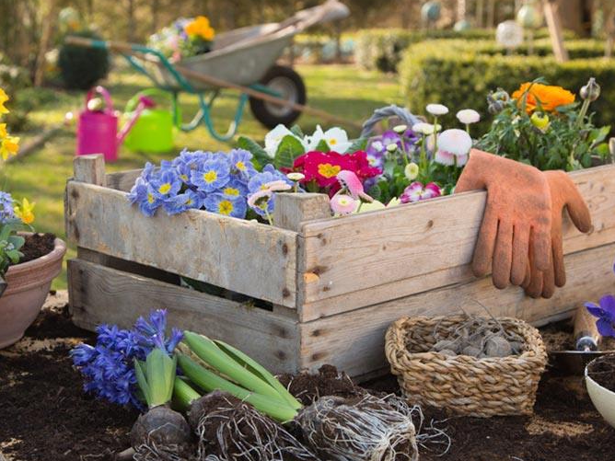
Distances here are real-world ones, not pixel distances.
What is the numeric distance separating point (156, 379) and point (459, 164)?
1.38m

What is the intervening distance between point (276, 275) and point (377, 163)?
865 millimetres

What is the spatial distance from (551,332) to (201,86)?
16.8ft

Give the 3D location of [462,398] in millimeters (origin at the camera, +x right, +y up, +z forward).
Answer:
(397, -432, 2668)

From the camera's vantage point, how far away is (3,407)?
9.07 ft

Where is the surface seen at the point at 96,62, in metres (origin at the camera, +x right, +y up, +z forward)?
(-2.52, 2.01, 12.37)

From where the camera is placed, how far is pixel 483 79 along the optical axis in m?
8.17

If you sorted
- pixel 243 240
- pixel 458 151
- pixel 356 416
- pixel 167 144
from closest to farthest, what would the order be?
1. pixel 356 416
2. pixel 243 240
3. pixel 458 151
4. pixel 167 144

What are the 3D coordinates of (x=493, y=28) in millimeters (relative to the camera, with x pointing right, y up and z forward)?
(2697, 2933, 15245)

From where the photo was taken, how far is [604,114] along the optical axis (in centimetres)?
788

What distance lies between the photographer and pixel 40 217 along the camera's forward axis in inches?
223

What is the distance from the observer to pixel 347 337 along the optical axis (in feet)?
9.40

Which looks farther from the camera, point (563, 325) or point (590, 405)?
point (563, 325)

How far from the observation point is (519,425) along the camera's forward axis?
2661mm

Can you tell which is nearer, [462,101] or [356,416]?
[356,416]

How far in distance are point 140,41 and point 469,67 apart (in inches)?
435

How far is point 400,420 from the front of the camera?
93.3 inches

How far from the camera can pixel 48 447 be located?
8.12 ft

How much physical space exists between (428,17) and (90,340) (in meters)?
10.6

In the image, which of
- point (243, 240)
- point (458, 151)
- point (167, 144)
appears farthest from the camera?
point (167, 144)

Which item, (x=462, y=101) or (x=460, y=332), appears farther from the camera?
(x=462, y=101)

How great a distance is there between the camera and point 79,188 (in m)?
3.33

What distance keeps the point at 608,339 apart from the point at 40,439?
1.83m
